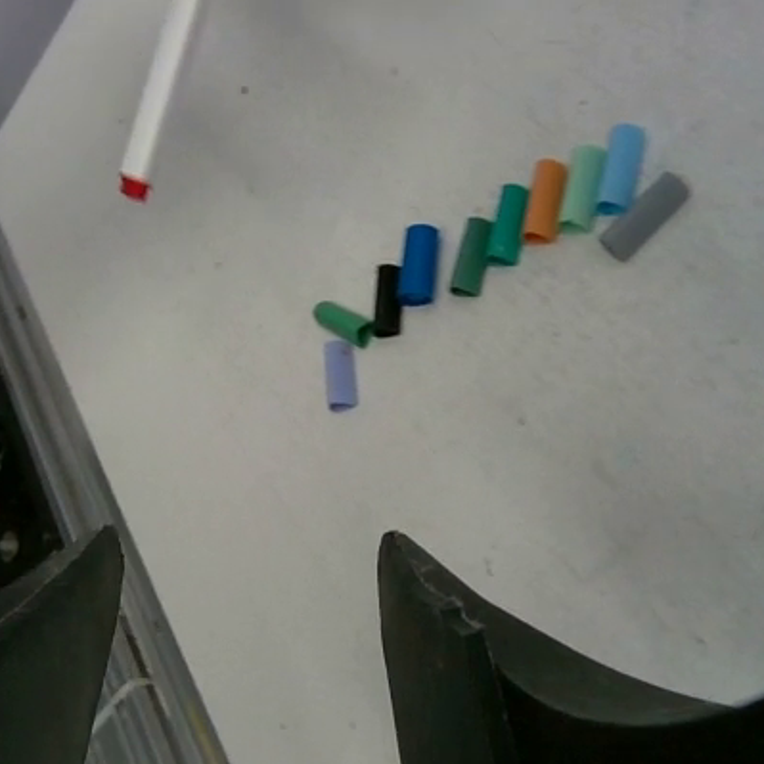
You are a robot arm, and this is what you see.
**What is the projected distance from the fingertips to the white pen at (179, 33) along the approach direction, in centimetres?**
roughly 19.2cm

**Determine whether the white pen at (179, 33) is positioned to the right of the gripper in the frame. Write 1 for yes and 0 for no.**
0

